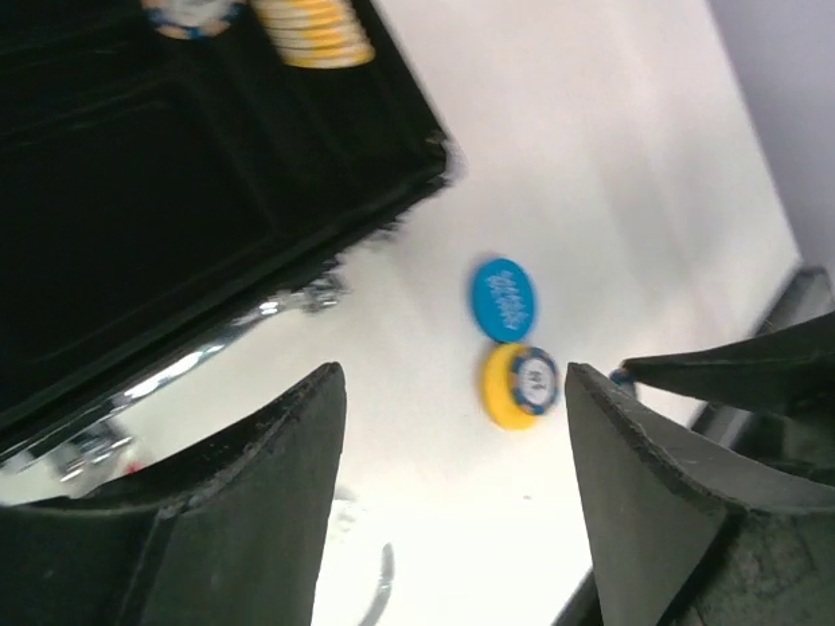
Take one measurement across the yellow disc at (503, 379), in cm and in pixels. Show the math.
Physical span ≈ 4.8 cm
Edges: (498, 346), (513, 430)
Span in pixels = sqrt((513 - 498)^2 + (430 - 346)^2) = 85 px
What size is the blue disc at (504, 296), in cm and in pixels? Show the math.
Physical span ≈ 4.9 cm
Edges: (504, 258), (504, 341)
Span in pixels = 341 - 258 = 83 px
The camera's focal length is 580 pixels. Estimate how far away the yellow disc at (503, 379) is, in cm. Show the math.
Distance from the camera = focal length * physical span / span in pixels = 580 * 4.8 / 85 = 32.8 cm
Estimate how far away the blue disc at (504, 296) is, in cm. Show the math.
Distance from the camera = focal length * physical span / span in pixels = 580 * 4.9 / 83 = 34.2 cm
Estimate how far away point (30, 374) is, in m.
0.17
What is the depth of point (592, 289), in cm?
40.3
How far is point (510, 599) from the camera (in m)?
0.31
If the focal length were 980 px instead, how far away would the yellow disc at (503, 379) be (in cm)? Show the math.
Distance from the camera = focal length * physical span / span in pixels = 980 * 4.8 / 85 = 55.3 cm
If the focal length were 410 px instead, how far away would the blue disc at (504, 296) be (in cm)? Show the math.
Distance from the camera = focal length * physical span / span in pixels = 410 * 4.9 / 83 = 24.2 cm
